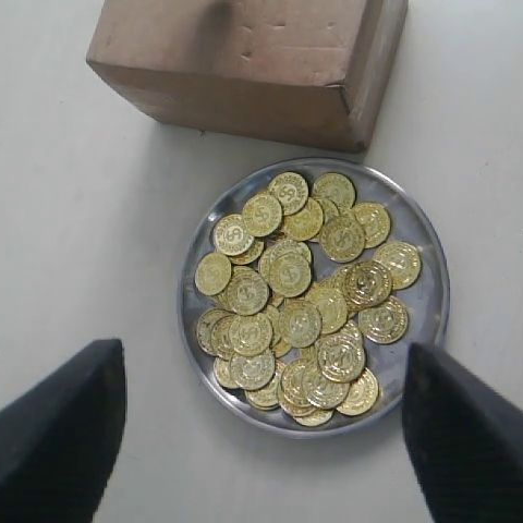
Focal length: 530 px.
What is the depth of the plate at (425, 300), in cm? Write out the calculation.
True size ≈ 20.0 cm
Opposite edges: (227, 408), (396, 183)
Apparent size = √((396 - 227)² + (408 - 183)²) = 281 px
Depth = focal length × true size / apparent size = 530 × 20.0 / 281 = 37.7 cm
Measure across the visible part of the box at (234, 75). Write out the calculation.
True size ≈ 21.1 cm
Opposite edges: (99, 75), (388, 75)
Apparent size = 388 - 99 = 289 px
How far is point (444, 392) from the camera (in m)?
0.097
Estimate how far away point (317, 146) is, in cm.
41.7
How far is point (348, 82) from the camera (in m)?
0.318
